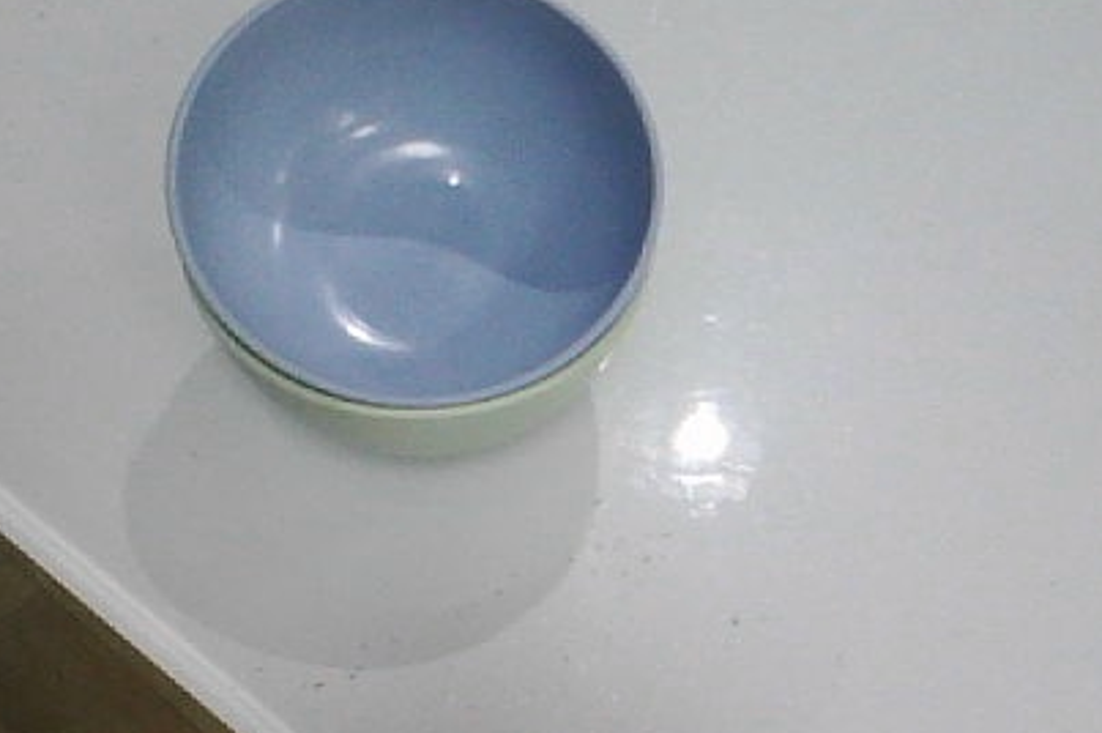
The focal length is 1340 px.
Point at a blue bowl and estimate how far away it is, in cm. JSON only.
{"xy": [411, 170], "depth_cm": 42.6}
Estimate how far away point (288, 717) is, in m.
0.367
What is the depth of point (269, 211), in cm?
40.7
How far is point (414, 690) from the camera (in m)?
0.373
